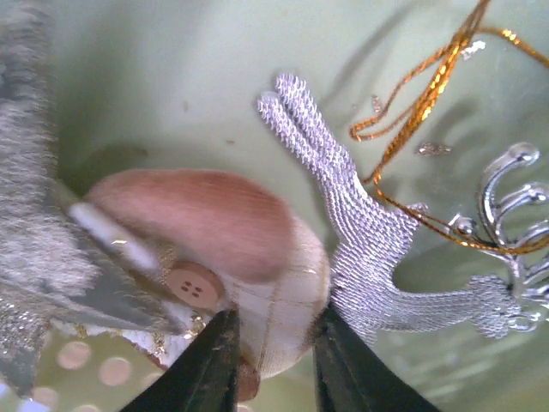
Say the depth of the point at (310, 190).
75 mm

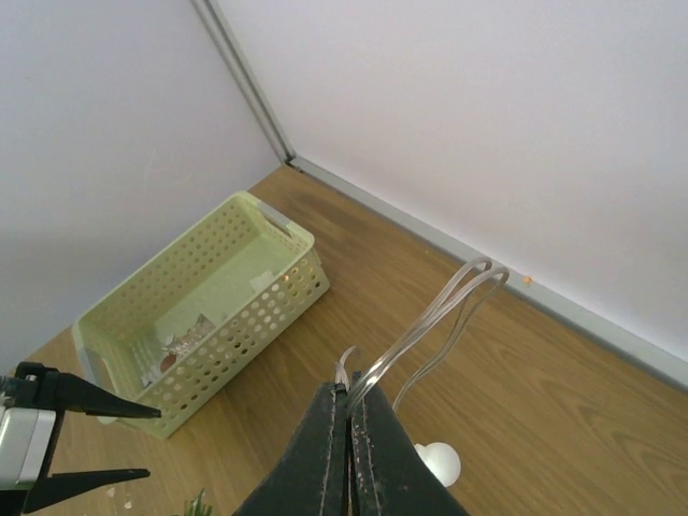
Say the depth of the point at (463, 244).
538 mm

